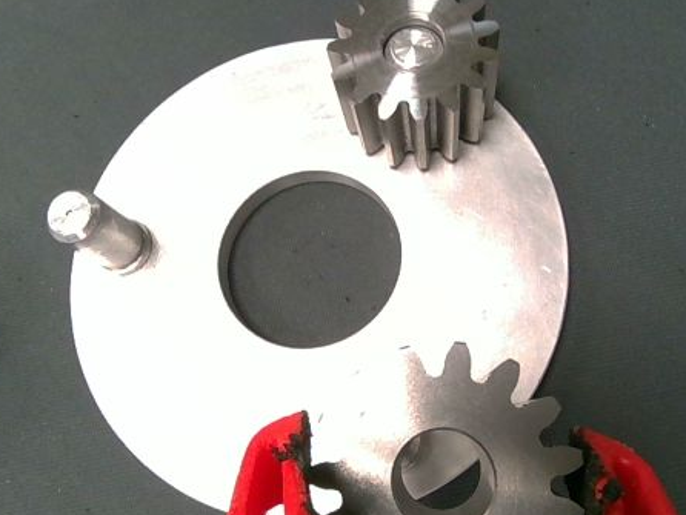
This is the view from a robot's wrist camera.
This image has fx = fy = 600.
<question>What is the depth value of pixel 249,406, in inches? Roughly is fine. Say it as you would aloud.</question>
<answer>Six inches</answer>
<question>Order pixel 209,97 and pixel 389,441 by distance to the camera: which is closest?</question>
<answer>Pixel 389,441</answer>
<question>From the camera, how far is the disc located at 186,380, in inches? Roughly is fine. Say it as you would aloud.</question>
<answer>Six inches</answer>
<question>I'd like the distance from the camera to pixel 214,337. Use inches. Roughly is fine. Say it as you would aloud.</question>
<answer>Six inches</answer>
<question>How far does the camera sit from pixel 260,68, in inches? Roughly is fine. Say it as you would aloud.</question>
<answer>Seven inches</answer>
